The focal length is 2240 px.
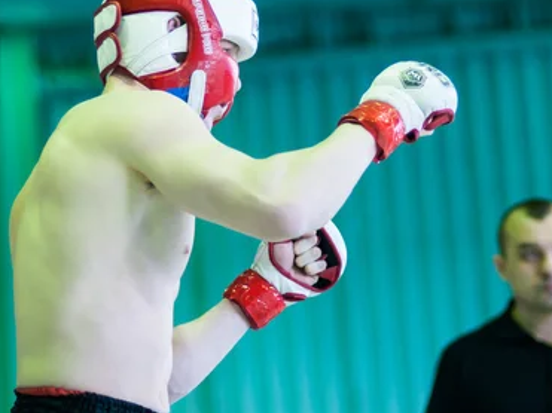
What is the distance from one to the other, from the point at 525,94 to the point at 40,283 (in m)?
8.21

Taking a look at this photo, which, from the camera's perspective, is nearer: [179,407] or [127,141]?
[127,141]

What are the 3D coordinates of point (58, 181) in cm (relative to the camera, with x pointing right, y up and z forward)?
(-36, 4, 369)

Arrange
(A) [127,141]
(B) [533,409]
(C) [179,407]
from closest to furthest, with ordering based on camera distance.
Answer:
(A) [127,141]
(B) [533,409]
(C) [179,407]

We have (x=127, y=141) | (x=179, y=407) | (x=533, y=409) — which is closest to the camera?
(x=127, y=141)

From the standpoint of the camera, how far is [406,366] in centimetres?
1142

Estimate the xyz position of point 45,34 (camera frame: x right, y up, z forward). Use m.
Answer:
(-1.23, 0.92, 11.94)

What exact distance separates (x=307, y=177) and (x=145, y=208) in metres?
0.33

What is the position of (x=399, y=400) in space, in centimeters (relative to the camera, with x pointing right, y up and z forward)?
(63, -99, 1143)

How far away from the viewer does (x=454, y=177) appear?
1158 cm

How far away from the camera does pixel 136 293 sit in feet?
12.0

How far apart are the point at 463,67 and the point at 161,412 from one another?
8053mm

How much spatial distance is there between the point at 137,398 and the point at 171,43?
0.67 meters

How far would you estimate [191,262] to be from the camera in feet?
38.4

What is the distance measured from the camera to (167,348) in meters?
3.84

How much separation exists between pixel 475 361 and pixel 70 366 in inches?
139

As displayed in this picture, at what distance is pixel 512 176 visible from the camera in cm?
1158

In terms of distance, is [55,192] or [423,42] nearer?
[55,192]

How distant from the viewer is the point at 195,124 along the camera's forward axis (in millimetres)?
3588

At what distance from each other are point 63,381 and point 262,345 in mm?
7895

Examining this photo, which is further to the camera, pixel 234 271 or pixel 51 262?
pixel 234 271

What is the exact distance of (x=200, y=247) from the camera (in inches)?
455

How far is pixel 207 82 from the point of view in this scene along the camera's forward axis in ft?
13.2
